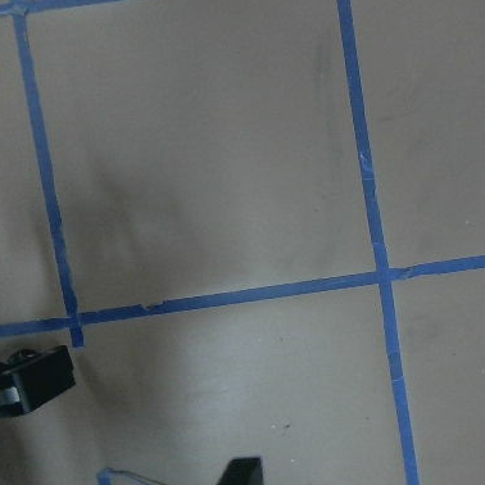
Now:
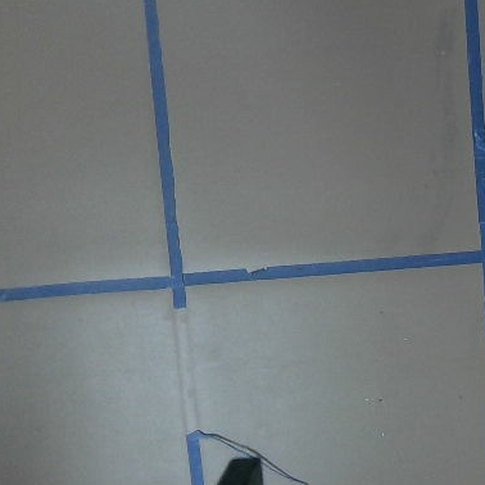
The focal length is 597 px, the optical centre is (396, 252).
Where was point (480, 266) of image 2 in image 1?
[377, 286]
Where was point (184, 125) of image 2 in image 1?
[66, 164]
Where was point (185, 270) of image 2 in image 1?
[80, 309]
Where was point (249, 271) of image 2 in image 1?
[145, 306]
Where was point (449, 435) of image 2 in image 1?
[359, 457]
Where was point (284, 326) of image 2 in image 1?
[184, 359]
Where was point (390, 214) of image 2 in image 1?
[282, 241]
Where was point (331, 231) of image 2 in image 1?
[224, 261]
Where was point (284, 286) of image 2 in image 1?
[180, 320]
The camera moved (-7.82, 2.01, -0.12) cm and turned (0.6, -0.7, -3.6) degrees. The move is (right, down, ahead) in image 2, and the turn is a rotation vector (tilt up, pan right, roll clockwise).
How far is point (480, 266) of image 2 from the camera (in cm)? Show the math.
Match in image 1: (377, 286)
Lens distortion: small
Corrected for the turn = (377, 286) rotated by (-0.6, 0.7, 3.6) degrees = (382, 291)
Parallax in x = 382 − 480 = -98 px
Pixels from centre = 382 − 396 = -14 px
Depth = (focal length × move right − pixels from centre × move ahead) / parallax = (597 × (-7.82) − (-14) × (-0.12)) / (-98) = (-4668.54 − 1.68) / (-98) = -4670.22 / (-98) = 47.7 cm
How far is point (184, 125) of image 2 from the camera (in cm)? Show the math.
Match in image 1: (66, 164)
Lens distortion: small
Corrected for the turn = (66, 164) rotated by (-0.6, 0.7, 3.6) degrees = (82, 151)
Parallax in x = 82 − 184 = -102 px
Pixels from centre = 82 − 396 = -314 px
Depth = (focal length × move right − pixels from centre × move ahead) / parallax = (597 × (-7.82) − (-314) × (-0.12)) / (-102) = (-4668.54 − 37.68) / (-102) = -4706.22 / (-102) = 46.1 cm
